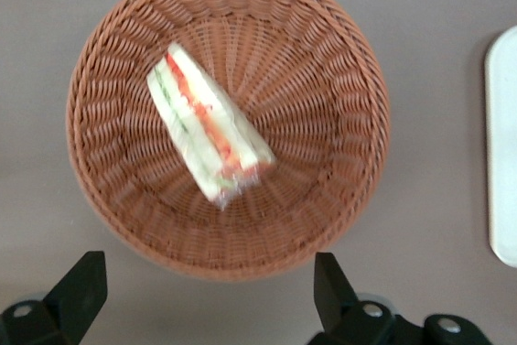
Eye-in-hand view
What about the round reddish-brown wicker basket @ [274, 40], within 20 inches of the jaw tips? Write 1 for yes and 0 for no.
1
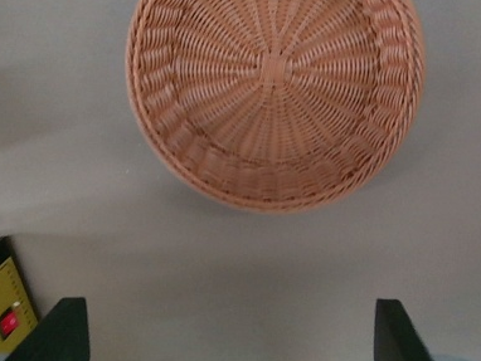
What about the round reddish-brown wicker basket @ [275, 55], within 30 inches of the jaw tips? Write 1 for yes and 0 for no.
1
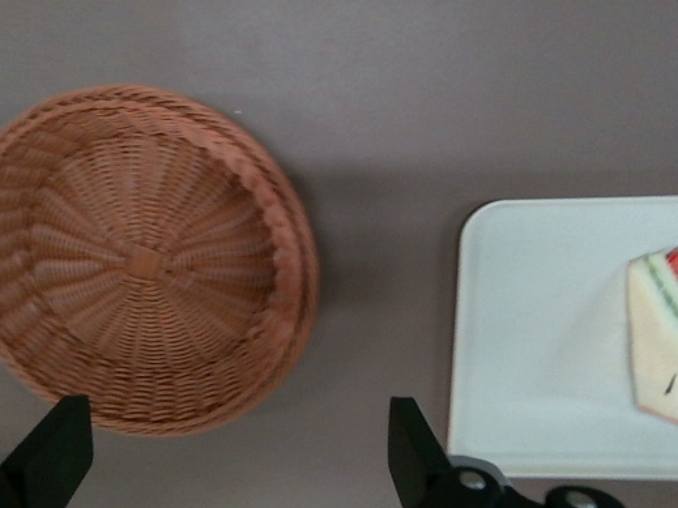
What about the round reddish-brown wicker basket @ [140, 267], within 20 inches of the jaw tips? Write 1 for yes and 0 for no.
1
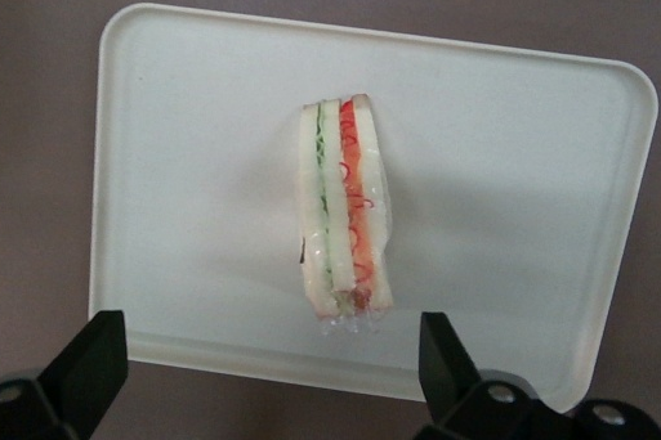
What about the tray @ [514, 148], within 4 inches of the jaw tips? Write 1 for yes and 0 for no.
0
